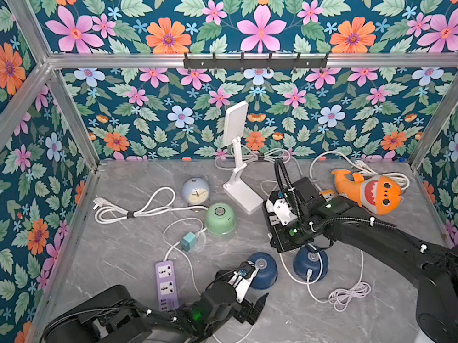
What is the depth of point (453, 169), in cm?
106.9
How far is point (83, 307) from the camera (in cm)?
48.6
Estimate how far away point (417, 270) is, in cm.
49.4
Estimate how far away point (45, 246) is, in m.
0.982
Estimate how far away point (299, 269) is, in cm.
88.1
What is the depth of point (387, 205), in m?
1.026
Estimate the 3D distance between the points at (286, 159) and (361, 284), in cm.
51.8
